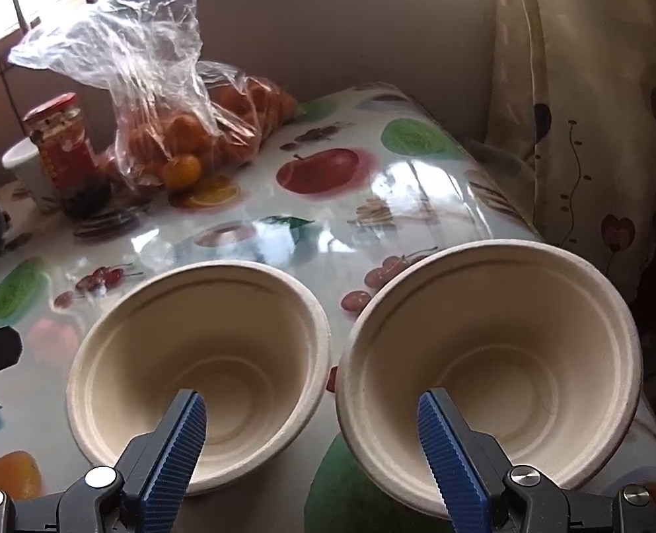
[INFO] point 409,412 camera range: 186 millimetres
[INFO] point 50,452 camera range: 187 millimetres
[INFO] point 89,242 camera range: 353 millimetres
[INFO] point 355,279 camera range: 270 millimetres
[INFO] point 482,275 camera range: 195 millimetres
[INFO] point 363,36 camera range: 540 millimetres
